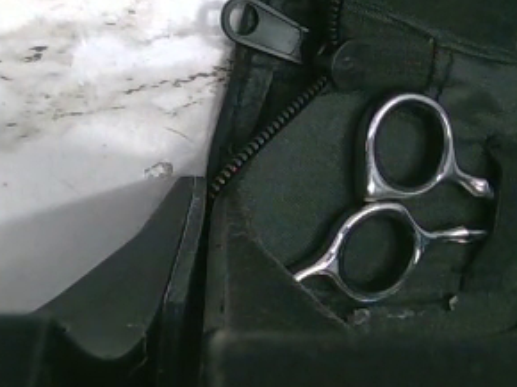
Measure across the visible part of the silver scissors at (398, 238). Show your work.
Real size ≈ 4.8 cm
Opposite edges: (367, 302), (452, 129)
Size in pixels = √((452 − 367)² + (302 − 129)²) = 193 px
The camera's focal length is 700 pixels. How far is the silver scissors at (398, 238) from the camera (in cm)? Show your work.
Depth = focal length × real size / size in pixels = 700 × 4.8 / 193 = 17.4 cm
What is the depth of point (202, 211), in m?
0.12
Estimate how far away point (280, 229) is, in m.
0.16
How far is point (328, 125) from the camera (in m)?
0.16
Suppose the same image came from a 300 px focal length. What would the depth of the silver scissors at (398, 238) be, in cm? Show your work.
Depth = focal length × real size / size in pixels = 300 × 4.8 / 193 = 7.5 cm
